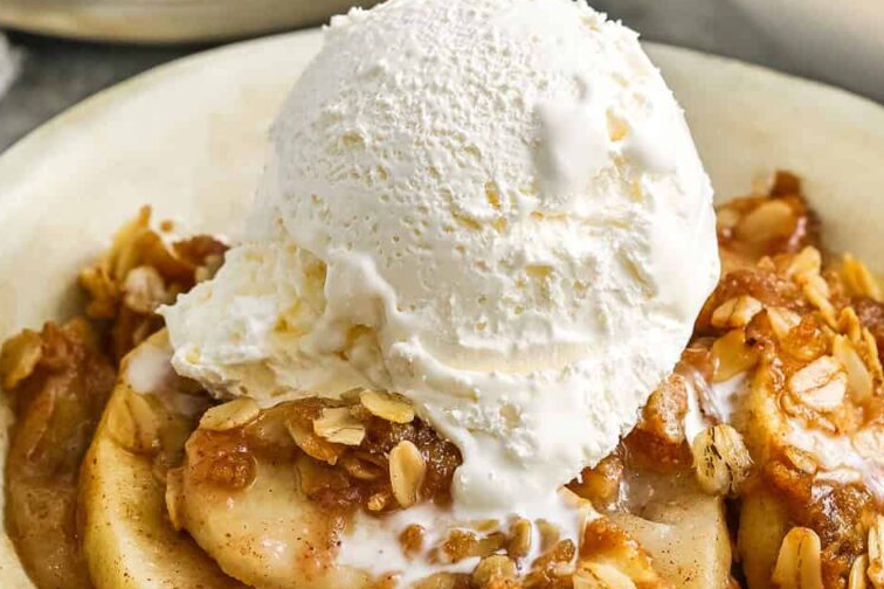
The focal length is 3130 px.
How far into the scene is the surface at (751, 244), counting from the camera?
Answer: Roughly 45 centimeters.
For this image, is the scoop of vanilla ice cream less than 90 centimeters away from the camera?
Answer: Yep.
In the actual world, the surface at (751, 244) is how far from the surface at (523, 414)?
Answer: Roughly 7 centimeters.
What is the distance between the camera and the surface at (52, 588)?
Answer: Roughly 40 centimeters.
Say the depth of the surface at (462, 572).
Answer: Roughly 39 centimeters.
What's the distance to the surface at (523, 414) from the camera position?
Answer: Roughly 39 centimeters.
